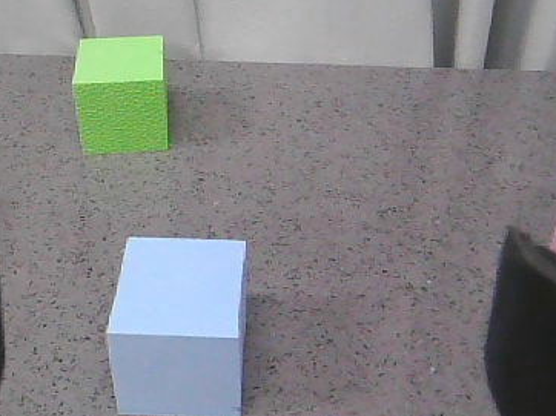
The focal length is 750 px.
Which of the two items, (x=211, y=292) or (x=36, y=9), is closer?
(x=211, y=292)

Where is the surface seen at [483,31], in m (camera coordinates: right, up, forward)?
(0.169, 0.146, 0.619)

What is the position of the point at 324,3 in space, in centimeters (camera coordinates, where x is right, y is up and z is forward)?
(3.9, 16.6, 60.3)

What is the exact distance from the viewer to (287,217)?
1.602ft

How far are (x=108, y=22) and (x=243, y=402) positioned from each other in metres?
0.350

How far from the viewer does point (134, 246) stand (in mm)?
377

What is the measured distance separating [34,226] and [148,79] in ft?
0.394

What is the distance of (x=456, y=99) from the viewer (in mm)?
596

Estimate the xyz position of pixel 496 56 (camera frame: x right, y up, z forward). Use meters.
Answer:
(0.191, 0.133, 0.657)

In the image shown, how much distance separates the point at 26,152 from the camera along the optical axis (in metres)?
0.532

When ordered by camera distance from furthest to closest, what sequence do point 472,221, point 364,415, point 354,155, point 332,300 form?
point 354,155
point 472,221
point 332,300
point 364,415

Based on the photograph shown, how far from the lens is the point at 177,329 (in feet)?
1.114

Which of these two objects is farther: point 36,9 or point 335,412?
point 36,9

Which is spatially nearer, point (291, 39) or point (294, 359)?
point (294, 359)

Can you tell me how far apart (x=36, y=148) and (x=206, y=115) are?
0.128 meters

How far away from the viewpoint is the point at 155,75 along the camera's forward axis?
0.499 meters

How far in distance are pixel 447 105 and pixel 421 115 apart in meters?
0.027

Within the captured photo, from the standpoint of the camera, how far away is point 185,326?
13.43 inches

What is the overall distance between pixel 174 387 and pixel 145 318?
0.041 meters

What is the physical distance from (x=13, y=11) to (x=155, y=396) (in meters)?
0.382

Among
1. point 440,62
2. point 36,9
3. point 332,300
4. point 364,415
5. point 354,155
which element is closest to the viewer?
point 364,415

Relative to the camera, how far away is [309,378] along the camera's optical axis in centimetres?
39.8

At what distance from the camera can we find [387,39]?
619 millimetres
